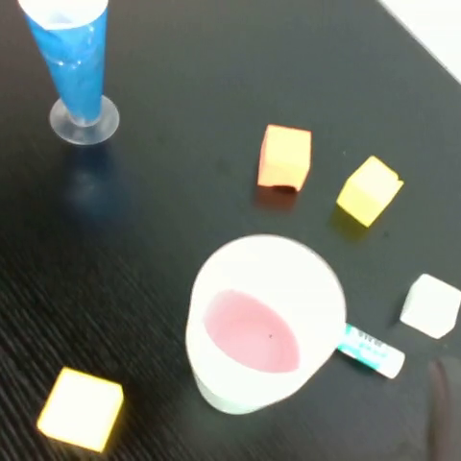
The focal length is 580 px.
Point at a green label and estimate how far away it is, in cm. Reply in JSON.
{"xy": [370, 351], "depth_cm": 42.8}
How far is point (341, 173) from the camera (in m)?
0.509
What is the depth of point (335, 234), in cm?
47.9
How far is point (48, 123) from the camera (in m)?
0.458
